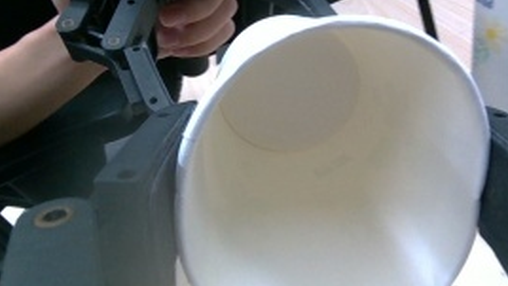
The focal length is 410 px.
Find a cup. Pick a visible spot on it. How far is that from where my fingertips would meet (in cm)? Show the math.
Where the fingertips would meet: at (323, 127), depth: about 11.2 cm
Cup: at (334, 146), depth: about 14.1 cm
Forward = object depth - fingertip depth = 14.1 - 11.2 = 2.9 cm
Right of the fingertips: about 0.6 cm
Down from the fingertips: about 0.8 cm
Straight-line distance = sqrt(forward^2 + right^2 + down^2) = sqrt(2.9^2 + 0.6^2 + 0.8^2) = 3.1 cm
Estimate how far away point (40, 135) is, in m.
0.388
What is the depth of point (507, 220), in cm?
7.8
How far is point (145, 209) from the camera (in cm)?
6.5
